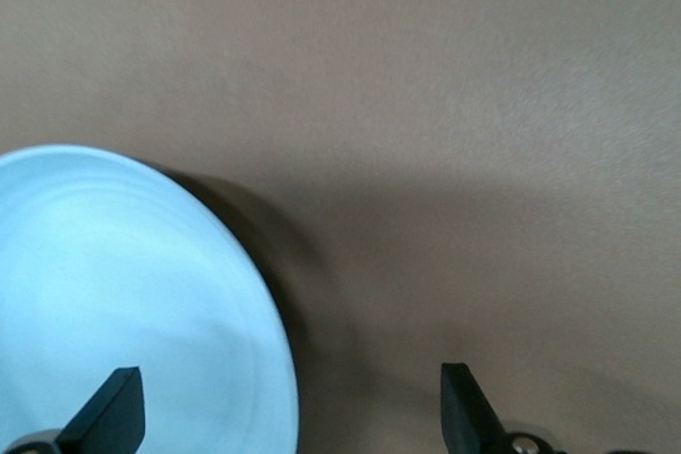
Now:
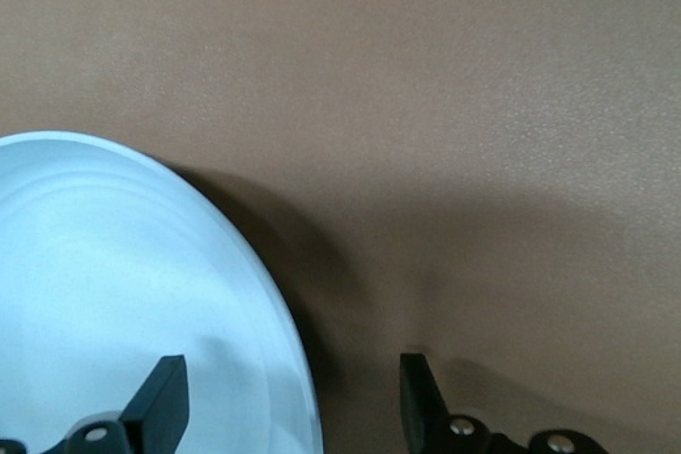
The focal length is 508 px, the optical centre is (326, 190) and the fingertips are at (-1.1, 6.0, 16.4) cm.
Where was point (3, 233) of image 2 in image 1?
[19, 230]
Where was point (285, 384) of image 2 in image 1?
[267, 351]
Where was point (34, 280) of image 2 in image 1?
[47, 269]
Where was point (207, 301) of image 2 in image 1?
[200, 285]
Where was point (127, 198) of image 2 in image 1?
[130, 199]
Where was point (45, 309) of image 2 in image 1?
[58, 293]
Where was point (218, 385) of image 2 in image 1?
[209, 354]
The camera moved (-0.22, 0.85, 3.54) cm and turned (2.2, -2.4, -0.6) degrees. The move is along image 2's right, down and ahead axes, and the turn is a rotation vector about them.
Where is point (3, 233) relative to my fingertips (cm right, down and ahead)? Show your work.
Same point in image 1: (19, 230)
Lens distortion: small
Corrected for the turn = (19, 230) rotated by (-2.2, 2.4, 0.6) degrees = (46, 245)
Shift in x = 46 - 3 = 43 px
Pixels from centre = 46 - 326 = -280 px
Depth = (focal length * move right - pixels from centre * move ahead) / shift = (508 * (-0.22) - (-280) * 3.54) / 43 = (-111.76 - (-991.2)) / 43 = 879.44 / 43 = 20.5 cm
Right of the camera = (x - centre x) * depth / focal length = (3 - 326) * 20.5 / 508 = -13.0 cm
Down from the camera = (y - centre y) * depth / focal length = (233 - 190) * 20.5 / 508 = 1.7 cm
From the fingertips = (right, down, depth) - fingertips = (-13.0, 1.7, 20.5) - (-1.1, 6.0, 16.4) = (-11.9, -4.3, 4.1) cm
Between the fingers? no
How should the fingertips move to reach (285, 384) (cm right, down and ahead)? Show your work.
Same point in image 1: (267, 351)
Lens distortion: small
Corrected for the turn = (267, 351) rotated by (-2.2, 2.4, 0.6) degrees = (286, 372)
Shift in y = 372 - 384 = -12 px
Pixels from centre = 372 - 190 = 182 px
Depth = (focal length * move down - pixels from centre * move ahead) / shift = (508 * 0.85 - 182 * 3.54) / (-12) = (431.8 - 644.28) / (-12) = -212.48 / (-12) = 17.7 cm
Right of the camera = (x - centre x) * depth / focal length = (285 - 326) * 17.7 / 508 = -1.4 cm
Down from the camera = (y - centre y) * depth / focal length = (384 - 190) * 17.7 / 508 = 6.8 cm
From the fingertips = (right, down, depth) - fingertips = (-1.4, 6.8, 17.7) - (-1.1, 6.0, 16.4) = (-0.3, 0.8, 1.3) cm
Between the fingers? maybe
